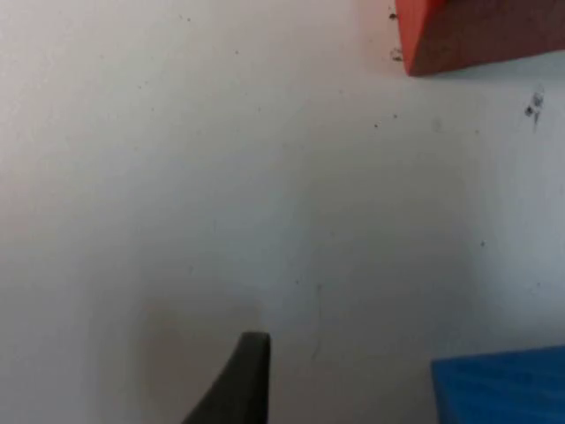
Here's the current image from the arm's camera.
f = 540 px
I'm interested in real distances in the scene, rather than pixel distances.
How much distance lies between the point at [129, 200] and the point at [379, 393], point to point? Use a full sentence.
The distance separating the point at [129, 200] and the point at [379, 393] is roughly 8.9 centimetres.

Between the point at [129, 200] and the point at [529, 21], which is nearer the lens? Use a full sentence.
Comparing how far the point at [529, 21] and the point at [129, 200] are from the camera, the nearer is the point at [529, 21].

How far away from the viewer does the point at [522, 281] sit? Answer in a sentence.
The distance between the camera and the point at [522, 281] comes out to 14.1 centimetres.

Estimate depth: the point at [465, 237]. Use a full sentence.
From the viewpoint of this photo, the point at [465, 237] is 14.3 centimetres away.

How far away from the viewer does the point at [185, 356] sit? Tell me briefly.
The depth of the point at [185, 356] is 15.4 centimetres.

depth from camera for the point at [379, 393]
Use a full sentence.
The range from the camera to the point at [379, 393] is 14.6 centimetres.

